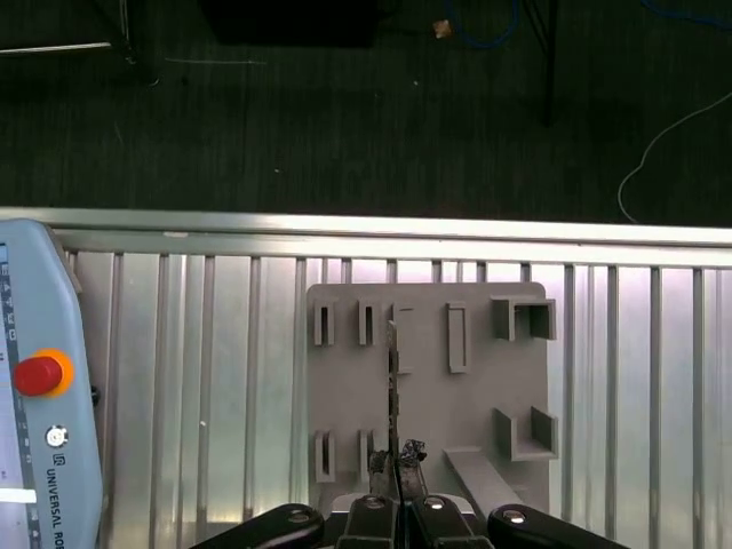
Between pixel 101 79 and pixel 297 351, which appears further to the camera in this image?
pixel 101 79

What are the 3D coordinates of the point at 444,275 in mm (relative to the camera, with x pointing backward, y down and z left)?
(-397, -5, -70)

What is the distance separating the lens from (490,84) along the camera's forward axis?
48.20 inches

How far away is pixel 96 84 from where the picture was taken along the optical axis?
1189 mm

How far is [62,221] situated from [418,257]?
12.14 inches

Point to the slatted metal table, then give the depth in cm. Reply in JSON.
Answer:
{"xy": [207, 379], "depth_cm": 38.9}

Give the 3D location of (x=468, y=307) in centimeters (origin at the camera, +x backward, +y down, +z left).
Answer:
(-39.0, 2.3, -8.9)

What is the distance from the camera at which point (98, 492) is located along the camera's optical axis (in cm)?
34.9

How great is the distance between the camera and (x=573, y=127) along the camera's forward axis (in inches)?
48.50

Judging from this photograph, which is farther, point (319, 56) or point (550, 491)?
point (319, 56)

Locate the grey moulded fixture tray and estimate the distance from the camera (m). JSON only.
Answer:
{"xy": [480, 379], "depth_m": 0.389}

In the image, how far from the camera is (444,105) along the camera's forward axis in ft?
3.987

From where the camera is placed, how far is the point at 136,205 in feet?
3.898

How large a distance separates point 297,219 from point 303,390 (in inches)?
5.83

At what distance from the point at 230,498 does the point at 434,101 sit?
1107mm

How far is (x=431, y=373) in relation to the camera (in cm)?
38.8

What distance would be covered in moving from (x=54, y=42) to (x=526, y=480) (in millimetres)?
1497

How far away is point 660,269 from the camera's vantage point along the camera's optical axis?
0.405 m

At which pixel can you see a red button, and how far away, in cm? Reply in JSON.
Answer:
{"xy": [34, 375], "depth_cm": 32.7}
